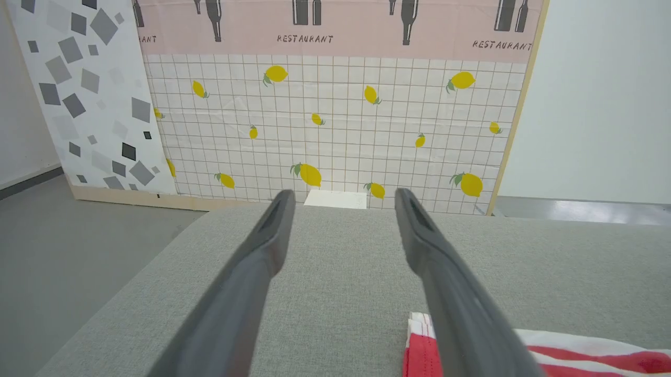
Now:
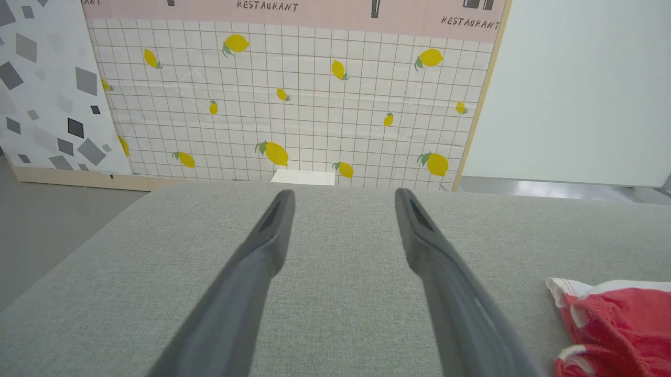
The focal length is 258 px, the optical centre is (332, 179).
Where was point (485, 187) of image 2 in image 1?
[522, 207]
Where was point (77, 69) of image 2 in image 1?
[133, 99]
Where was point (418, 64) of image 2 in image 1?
[450, 86]
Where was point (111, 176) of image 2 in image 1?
[158, 195]
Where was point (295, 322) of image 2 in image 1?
[352, 346]
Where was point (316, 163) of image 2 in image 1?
[348, 183]
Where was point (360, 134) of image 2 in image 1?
[392, 155]
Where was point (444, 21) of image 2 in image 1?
[476, 44]
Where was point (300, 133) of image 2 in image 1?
[333, 155]
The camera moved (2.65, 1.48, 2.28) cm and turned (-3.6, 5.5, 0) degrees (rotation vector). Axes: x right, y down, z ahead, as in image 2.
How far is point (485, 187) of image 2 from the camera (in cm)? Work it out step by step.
Match in image 1: (522, 207)
Lens distortion: small
Corrected for the turn = (522, 207) rotated by (3.6, -5.5, 0) degrees = (485, 189)
Disparity in y = 189 - 187 = 2 px, too small to triangulate
Depth by eye ~ 117.2 cm
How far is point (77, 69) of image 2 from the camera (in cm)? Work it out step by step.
Match in image 1: (133, 99)
Lens distortion: too large to triangulate
Depth by eye ~ 80.3 cm
